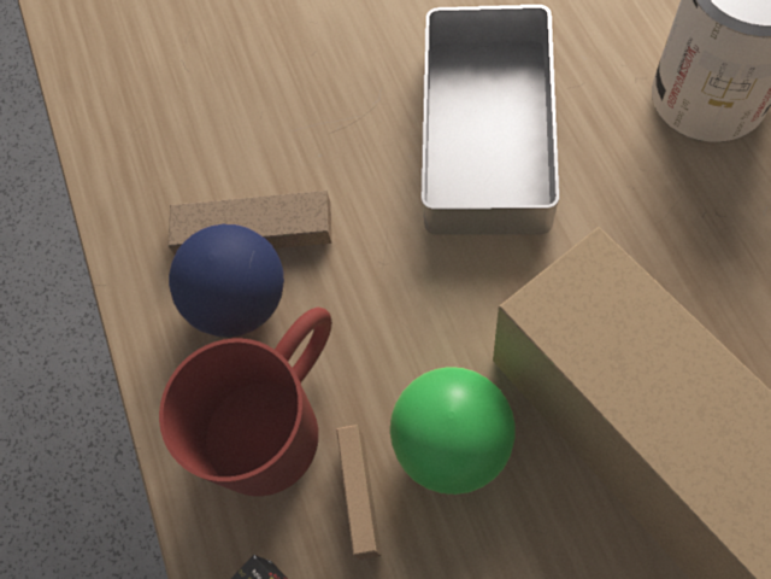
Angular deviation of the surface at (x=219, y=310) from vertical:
36 degrees
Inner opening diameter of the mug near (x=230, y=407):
0.070 meters
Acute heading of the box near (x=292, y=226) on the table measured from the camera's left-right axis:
3 degrees
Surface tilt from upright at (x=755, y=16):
90 degrees
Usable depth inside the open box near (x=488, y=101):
0.034 meters
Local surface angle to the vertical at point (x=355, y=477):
90 degrees
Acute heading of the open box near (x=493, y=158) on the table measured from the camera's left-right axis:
88 degrees
